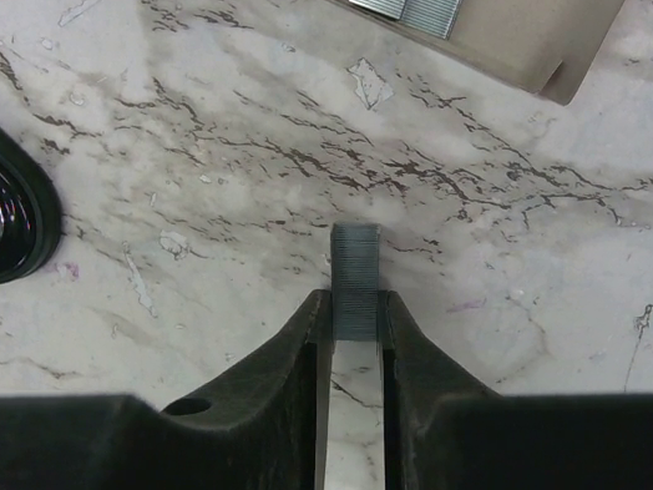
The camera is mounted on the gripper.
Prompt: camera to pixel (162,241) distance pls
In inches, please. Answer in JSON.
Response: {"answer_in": 6.0}

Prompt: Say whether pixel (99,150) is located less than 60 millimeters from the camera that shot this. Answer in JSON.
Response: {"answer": false}

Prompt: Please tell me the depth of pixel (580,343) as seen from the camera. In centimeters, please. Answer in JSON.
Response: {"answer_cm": 14.9}

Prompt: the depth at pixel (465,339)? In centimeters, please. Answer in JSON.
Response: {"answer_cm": 15.3}

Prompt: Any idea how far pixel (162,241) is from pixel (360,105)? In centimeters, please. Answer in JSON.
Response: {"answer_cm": 6.6}

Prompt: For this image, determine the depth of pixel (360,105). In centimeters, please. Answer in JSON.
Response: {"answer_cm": 13.3}

